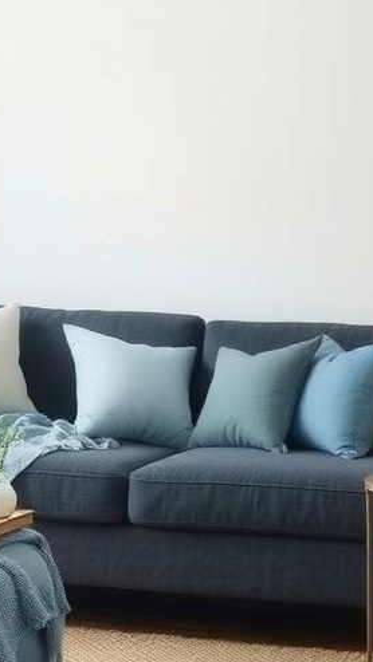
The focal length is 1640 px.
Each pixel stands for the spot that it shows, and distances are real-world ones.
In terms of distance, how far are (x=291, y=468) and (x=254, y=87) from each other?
1.65 m

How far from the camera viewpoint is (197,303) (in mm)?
6013

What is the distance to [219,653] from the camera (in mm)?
4787

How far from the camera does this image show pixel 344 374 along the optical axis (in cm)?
516

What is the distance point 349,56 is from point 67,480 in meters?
1.86

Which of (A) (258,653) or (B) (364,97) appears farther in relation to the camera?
(B) (364,97)

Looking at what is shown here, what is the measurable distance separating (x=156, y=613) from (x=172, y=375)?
2.51 feet

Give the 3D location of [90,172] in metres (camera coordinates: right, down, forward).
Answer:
(-0.36, -0.59, 6.11)

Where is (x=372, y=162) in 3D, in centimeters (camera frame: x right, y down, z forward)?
(66, -59, 577)

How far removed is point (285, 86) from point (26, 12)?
106cm

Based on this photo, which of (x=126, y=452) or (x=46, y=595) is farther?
(x=126, y=452)

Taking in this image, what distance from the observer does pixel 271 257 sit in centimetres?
591

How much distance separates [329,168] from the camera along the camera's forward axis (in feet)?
19.1

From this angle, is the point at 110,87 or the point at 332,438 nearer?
the point at 332,438

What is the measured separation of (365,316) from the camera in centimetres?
581

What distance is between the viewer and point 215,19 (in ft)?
19.4

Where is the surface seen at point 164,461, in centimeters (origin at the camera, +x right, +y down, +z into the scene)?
(-7, 39, 501)

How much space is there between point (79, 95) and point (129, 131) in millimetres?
242

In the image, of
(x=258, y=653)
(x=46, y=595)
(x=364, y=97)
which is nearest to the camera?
(x=46, y=595)

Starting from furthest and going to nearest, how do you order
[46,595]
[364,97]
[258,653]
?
[364,97] > [258,653] > [46,595]

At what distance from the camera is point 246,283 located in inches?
234

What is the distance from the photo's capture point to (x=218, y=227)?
19.6ft

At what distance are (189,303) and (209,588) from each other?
1.41m
